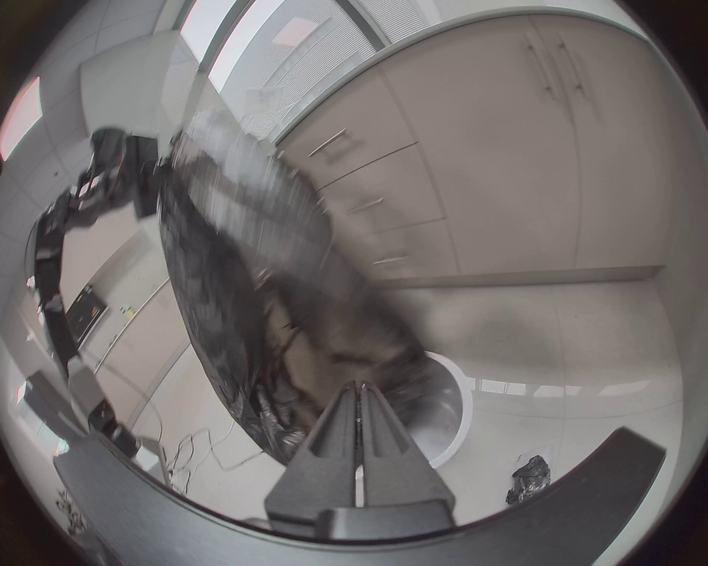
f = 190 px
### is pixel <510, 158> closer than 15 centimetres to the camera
No.

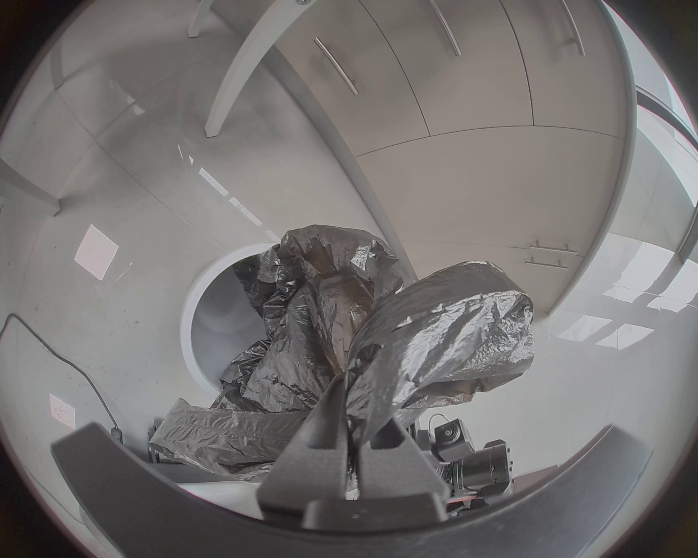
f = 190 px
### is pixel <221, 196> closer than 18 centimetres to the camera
No.

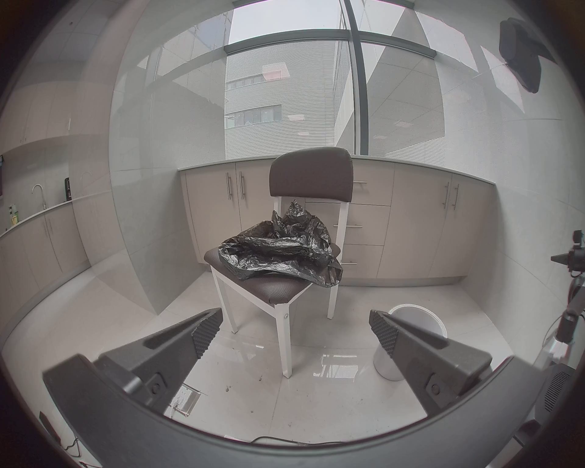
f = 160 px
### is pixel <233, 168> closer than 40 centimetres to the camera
No.

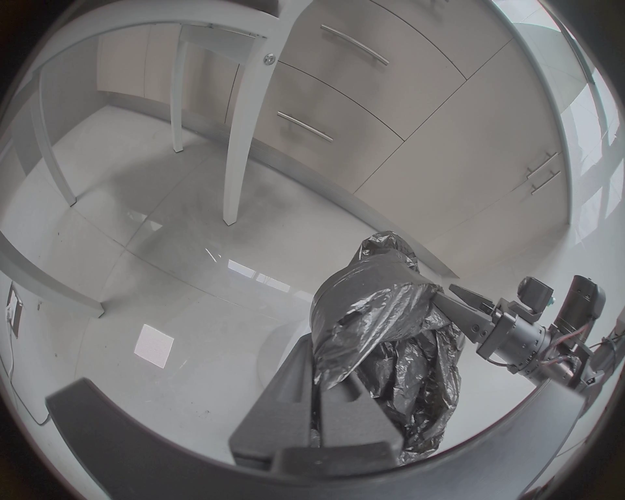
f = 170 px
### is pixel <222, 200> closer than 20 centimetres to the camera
No.

